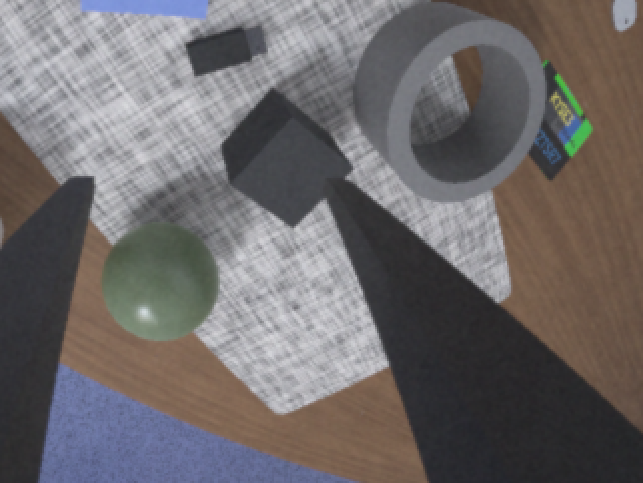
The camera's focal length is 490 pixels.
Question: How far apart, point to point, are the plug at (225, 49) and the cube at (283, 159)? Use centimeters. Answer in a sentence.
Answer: I get 6.1 cm.

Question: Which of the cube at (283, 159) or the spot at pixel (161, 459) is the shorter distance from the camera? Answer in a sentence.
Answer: That's the cube at (283, 159).

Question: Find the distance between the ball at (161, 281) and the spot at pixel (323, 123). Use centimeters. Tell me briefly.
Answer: About 12.4 cm.

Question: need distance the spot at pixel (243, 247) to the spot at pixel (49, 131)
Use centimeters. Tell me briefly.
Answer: Around 13.8 cm, point to point.

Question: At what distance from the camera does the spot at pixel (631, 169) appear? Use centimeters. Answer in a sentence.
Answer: That's 38.6 cm.

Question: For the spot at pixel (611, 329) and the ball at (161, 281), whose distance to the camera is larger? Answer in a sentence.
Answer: I think the spot at pixel (611, 329).

